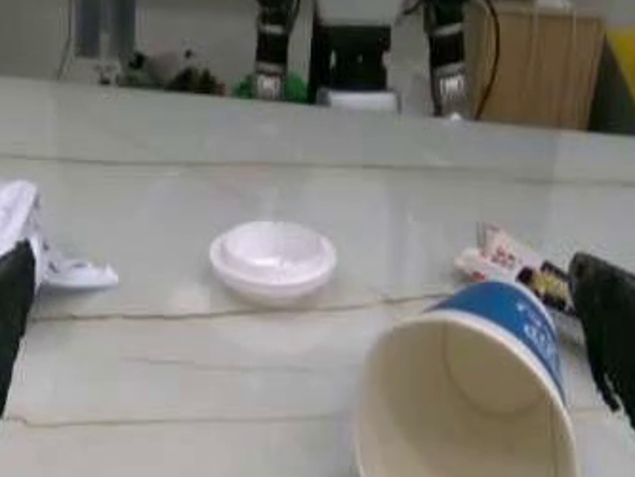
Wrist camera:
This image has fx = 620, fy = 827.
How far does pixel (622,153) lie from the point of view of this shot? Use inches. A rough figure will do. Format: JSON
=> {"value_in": 32}
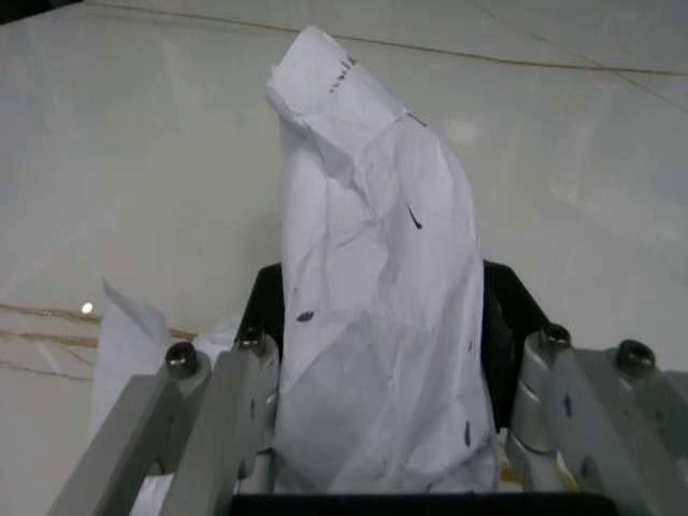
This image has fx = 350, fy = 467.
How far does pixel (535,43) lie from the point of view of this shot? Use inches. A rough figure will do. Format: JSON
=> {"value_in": 13}
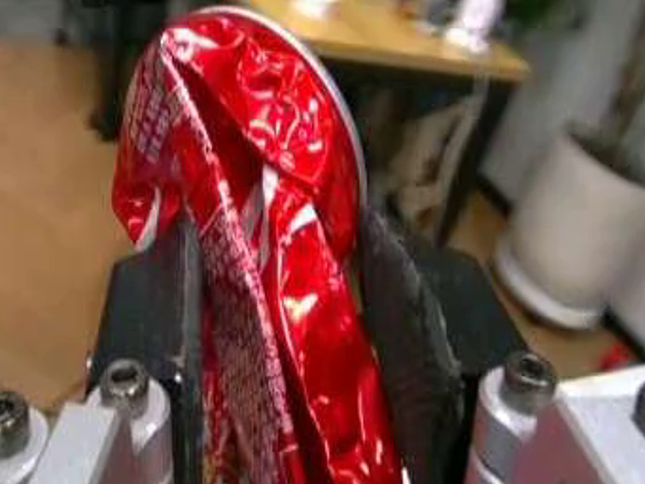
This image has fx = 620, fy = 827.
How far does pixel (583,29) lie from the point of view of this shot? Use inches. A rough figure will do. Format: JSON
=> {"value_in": 106}
